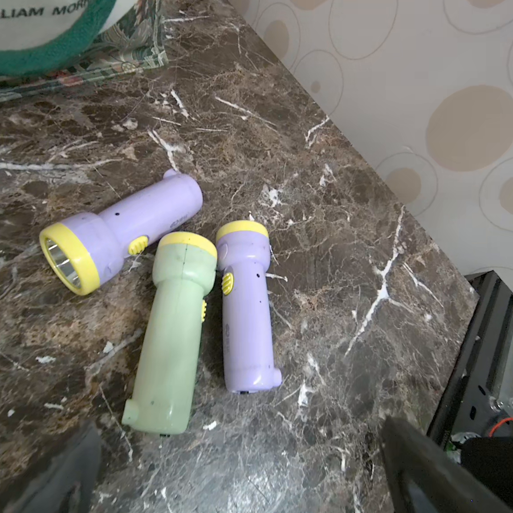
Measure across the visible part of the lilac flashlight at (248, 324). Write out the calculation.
Physical size ≈ 11.9 cm
Edges: (239, 220), (254, 390)
Size in pixels = √((254 − 239)² + (390 − 220)²) = 171 px
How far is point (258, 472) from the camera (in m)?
0.207
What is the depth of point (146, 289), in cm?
23.0
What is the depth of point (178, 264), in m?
0.203
